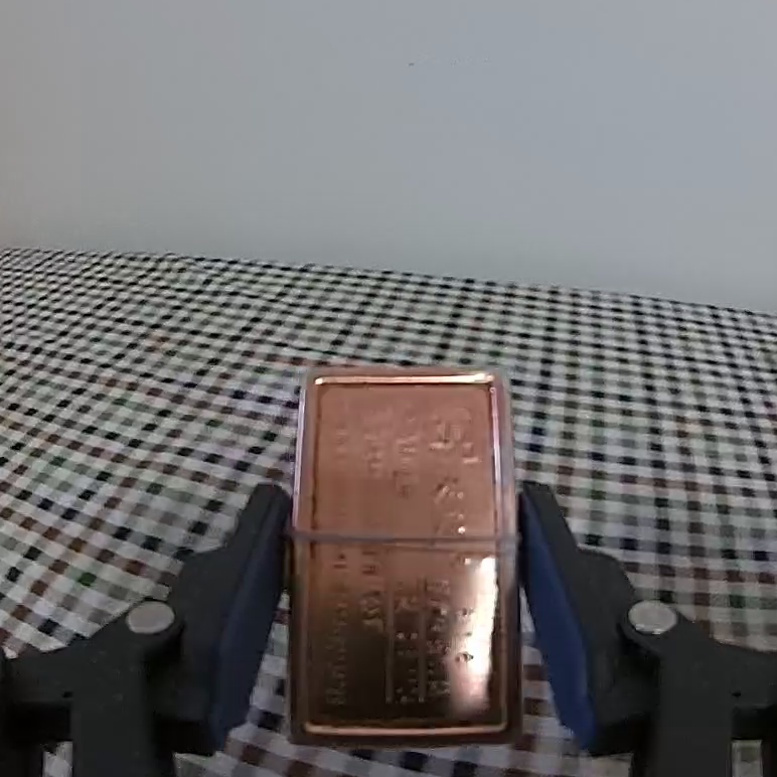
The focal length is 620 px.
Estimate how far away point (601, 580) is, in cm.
8.7
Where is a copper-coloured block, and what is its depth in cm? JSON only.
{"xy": [405, 604], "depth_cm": 10.4}
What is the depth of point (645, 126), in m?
0.344
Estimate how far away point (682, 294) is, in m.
0.395
